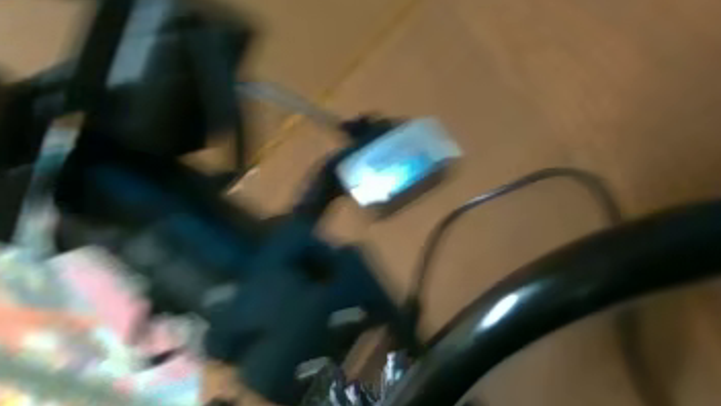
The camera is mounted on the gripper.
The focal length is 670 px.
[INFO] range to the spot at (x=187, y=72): 0.258 meters
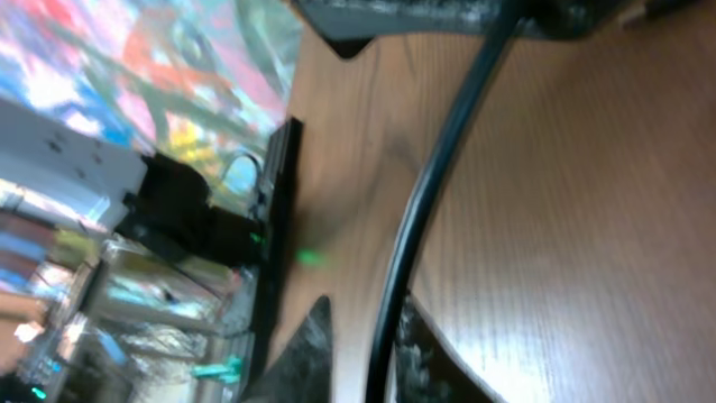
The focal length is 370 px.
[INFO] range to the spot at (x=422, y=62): 0.370 meters
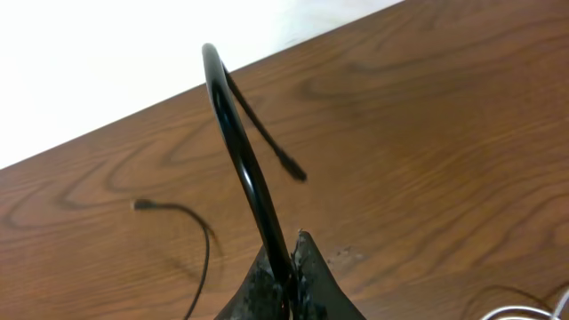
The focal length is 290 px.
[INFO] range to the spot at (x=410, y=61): 0.383 meters
